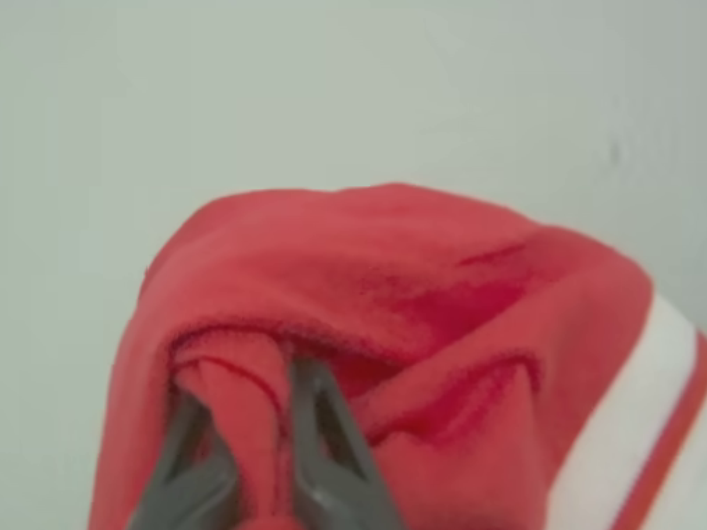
Input: Quick one: depth of the surface at column 436, row 146? Round it. Spell it out.
Output: Seventeen inches
Input: Determine whether the surface at column 93, row 290 is positioned at a distance of less than 39 inches from the camera.
Output: Yes
Input: I'd like to know the distance between the surface at column 436, row 146 and the surface at column 702, row 313. Round it. Spell it out.
Output: Eight inches
Input: camera to the surface at column 56, row 162 distance pls
Round it. Spell it out.
Output: Sixteen inches
Input: Report the depth value at the surface at column 59, row 230. Round it. Spell it out.
Output: Sixteen inches
Input: distance camera the surface at column 39, row 66
Round it. Spell it out.
Output: Fifteen inches
Input: For this image, determine the depth of the surface at column 78, row 212. Round it. Spell it out.
Output: Sixteen inches
Input: The surface at column 702, row 313 — depth? Round it. Spell it out.
Output: Eighteen inches
